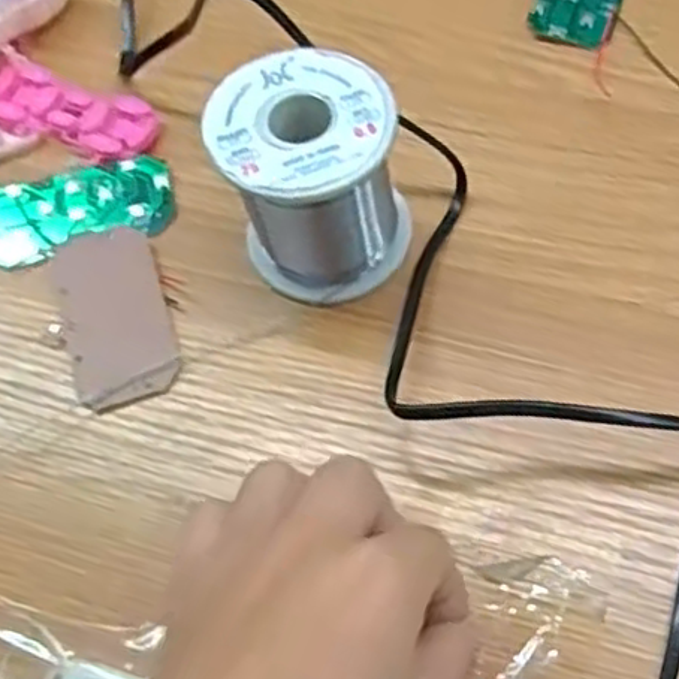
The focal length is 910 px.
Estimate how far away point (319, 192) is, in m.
0.293
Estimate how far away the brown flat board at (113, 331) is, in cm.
33.9
